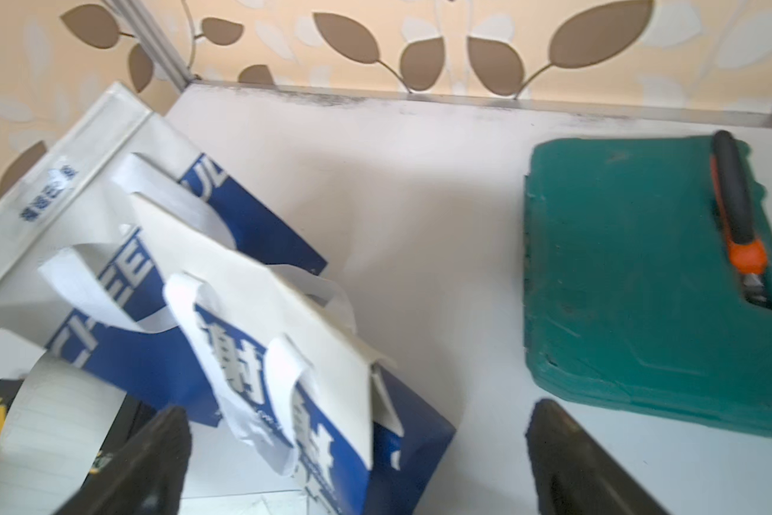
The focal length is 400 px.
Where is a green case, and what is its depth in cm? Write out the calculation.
Position in the image: (645, 332)
Edges: (686, 420), (687, 138)
Size in the image = √((687 - 686)² + (420 - 138)²) = 282 px
Physical size ≈ 23.4 cm
Distance from the camera = focal length × physical size / size in the image = 400 × 23.4 / 282 = 33.2 cm
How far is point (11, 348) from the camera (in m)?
0.573
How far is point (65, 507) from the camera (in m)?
0.065
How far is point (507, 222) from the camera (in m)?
0.451
